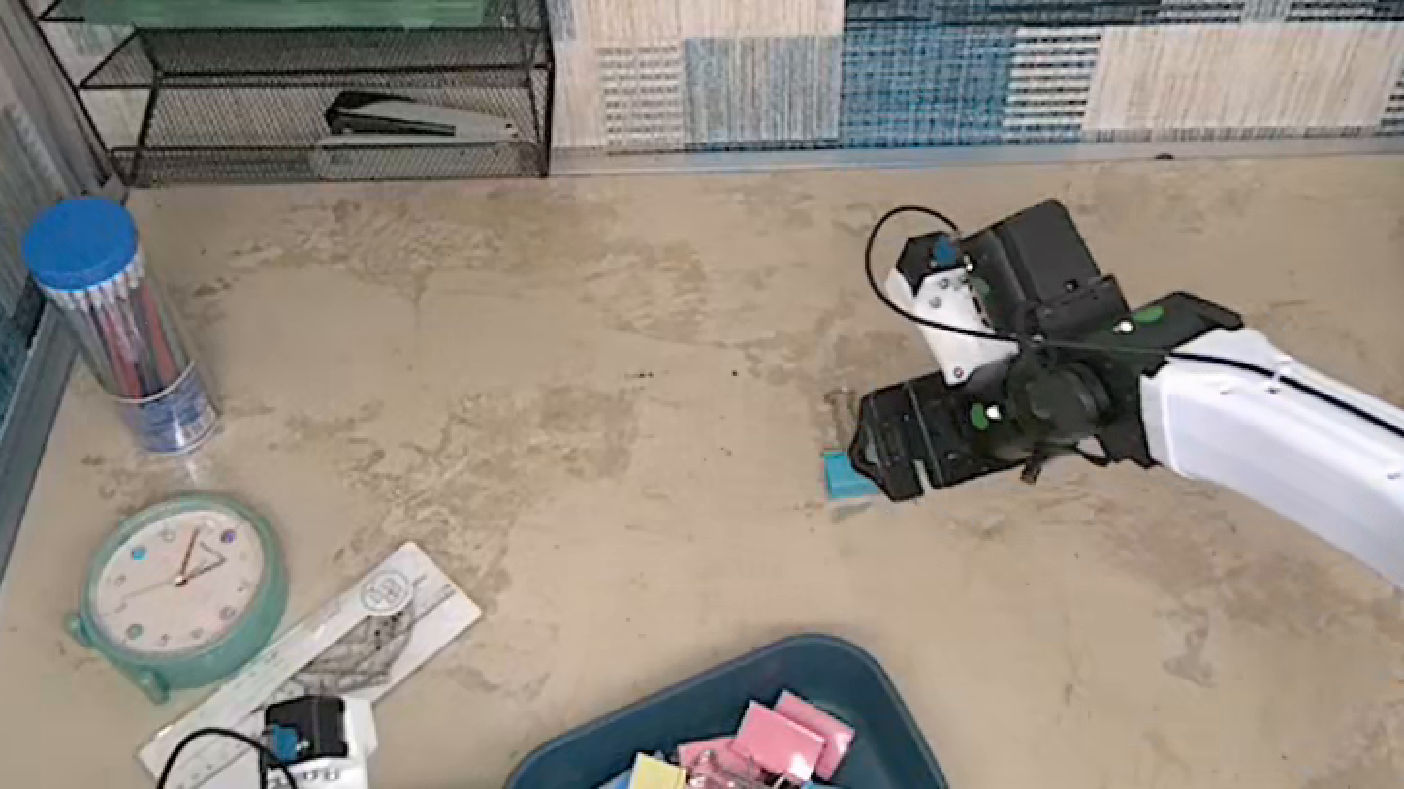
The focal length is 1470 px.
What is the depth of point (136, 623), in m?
0.94
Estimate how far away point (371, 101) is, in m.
1.13
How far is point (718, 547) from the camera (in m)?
1.00
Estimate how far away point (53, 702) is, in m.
0.95
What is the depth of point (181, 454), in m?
1.05
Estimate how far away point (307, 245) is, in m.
1.18
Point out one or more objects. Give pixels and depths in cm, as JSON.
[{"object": "yellow binder clip", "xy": [656, 784], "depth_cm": 84.7}, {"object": "blue lid pencil tube", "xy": [80, 247], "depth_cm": 91.9}, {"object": "black stapler on shelf", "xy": [346, 109], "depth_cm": 112.5}, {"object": "ruler set white package", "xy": [367, 636], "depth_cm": 95.5}]
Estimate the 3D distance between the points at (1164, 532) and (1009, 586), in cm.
11.6
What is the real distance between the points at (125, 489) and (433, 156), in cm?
32.2
